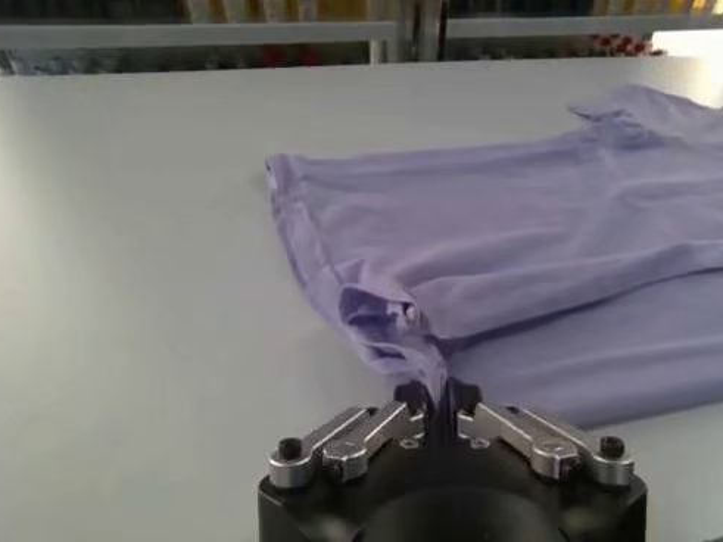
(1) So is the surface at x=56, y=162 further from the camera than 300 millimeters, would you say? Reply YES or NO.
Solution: YES
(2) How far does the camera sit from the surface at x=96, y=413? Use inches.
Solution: 9.3 inches
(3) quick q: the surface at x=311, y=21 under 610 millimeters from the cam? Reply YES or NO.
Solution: NO
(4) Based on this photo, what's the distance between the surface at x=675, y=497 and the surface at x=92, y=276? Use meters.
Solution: 0.332 meters
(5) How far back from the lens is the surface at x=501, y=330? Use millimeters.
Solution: 261 millimeters
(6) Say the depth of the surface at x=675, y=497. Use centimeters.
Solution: 19.2 centimeters
